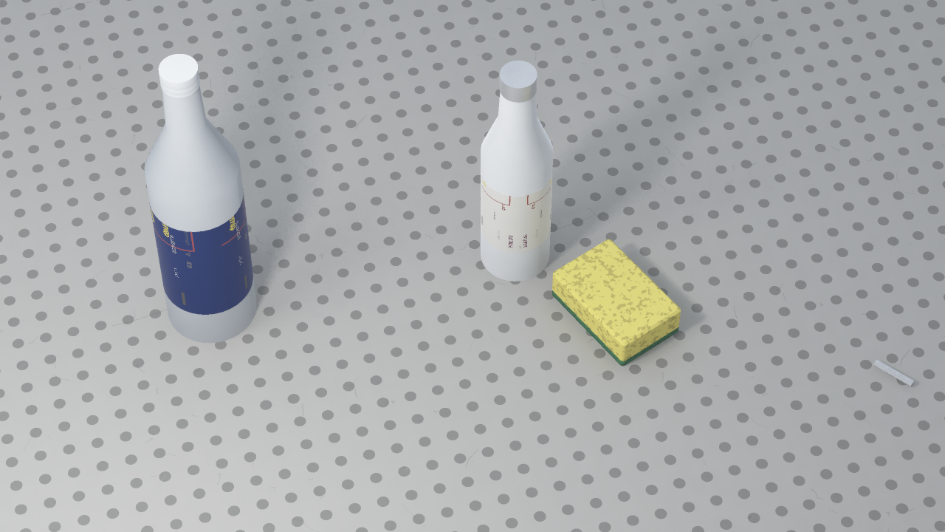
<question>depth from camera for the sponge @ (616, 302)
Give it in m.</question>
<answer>2.06</answer>
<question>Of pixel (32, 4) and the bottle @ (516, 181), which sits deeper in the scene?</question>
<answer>pixel (32, 4)</answer>
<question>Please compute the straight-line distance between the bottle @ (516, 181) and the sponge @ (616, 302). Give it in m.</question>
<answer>0.14</answer>
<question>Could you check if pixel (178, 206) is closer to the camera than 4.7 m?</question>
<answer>yes</answer>
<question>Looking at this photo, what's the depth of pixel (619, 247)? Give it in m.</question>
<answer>2.09</answer>
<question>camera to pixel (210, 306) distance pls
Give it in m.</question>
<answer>2.03</answer>
